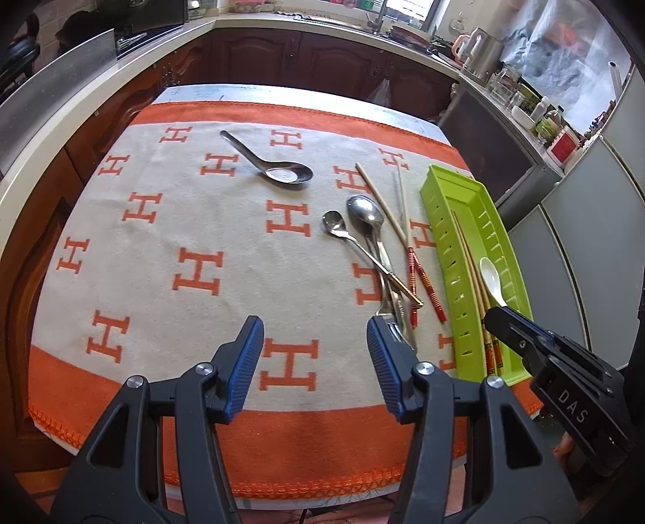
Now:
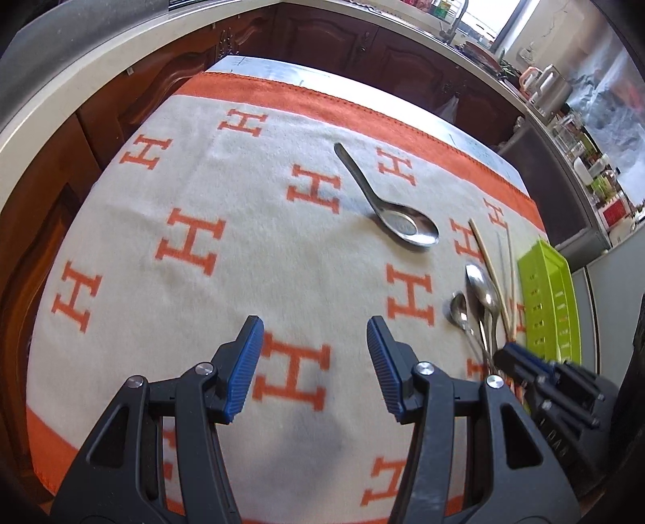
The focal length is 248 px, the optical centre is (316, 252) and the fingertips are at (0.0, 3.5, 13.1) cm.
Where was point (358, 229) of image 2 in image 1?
[248, 183]
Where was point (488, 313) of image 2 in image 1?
[375, 229]
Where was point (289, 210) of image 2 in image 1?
[201, 180]
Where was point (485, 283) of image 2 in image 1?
[367, 205]
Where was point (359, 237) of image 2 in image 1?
[248, 188]
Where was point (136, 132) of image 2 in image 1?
[106, 155]
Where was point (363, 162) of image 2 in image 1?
[258, 142]
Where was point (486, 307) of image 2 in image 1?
[371, 224]
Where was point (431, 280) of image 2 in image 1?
[308, 208]
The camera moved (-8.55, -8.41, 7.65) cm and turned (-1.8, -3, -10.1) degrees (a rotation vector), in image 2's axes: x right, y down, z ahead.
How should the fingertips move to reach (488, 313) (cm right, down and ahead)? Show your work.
Match in image 1: (375, 229)
Lens distortion: too large to triangulate
Estimated depth: about 19.2 cm
Right of the camera: about 16.7 cm
Down from the camera: about 5.9 cm
Offset = (right, down, depth) - fingertips = (16.7, 5.9, 19.2) - (0.0, 3.5, 13.1) = (16.7, 2.4, 6.1) cm
Between the fingers? no
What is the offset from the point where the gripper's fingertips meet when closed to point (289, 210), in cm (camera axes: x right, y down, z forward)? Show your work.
Match in image 1: (201, 180)
Lens distortion: too large to triangulate
Estimated depth: about 19.4 cm
Right of the camera = (x - centre x) * depth / focal length = (289 - 316) * 19.4 / 248 = -2.1 cm
Down from the camera = (y - centre y) * depth / focal length = (210 - 252) * 19.4 / 248 = -3.3 cm
Offset = (right, down, depth) - fingertips = (-2.1, -3.3, 19.4) - (0.0, 3.5, 13.1) = (-2.1, -6.8, 6.3) cm
Between the fingers? no
